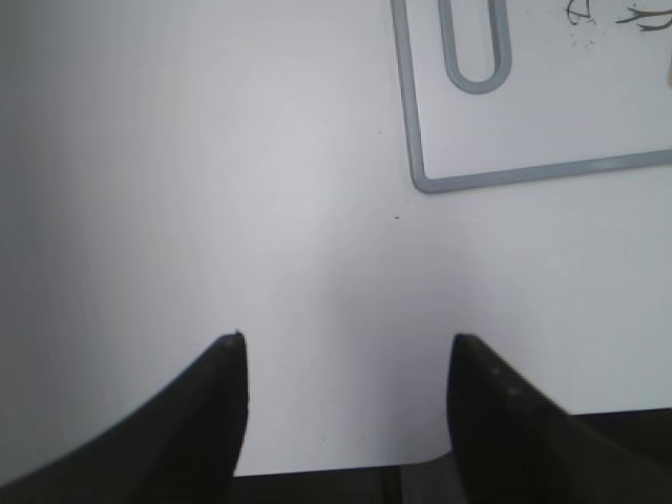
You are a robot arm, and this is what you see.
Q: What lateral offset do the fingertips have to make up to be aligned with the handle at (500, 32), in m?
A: For the handle at (500, 32): 0.093 m right.
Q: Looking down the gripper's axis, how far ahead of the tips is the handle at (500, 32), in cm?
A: It's 23.5 cm.
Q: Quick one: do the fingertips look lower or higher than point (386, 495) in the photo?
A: In the photo, the fingertips appear higher than point (386, 495).
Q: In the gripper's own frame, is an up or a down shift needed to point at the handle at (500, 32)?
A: Go up.
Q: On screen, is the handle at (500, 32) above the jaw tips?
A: Yes.
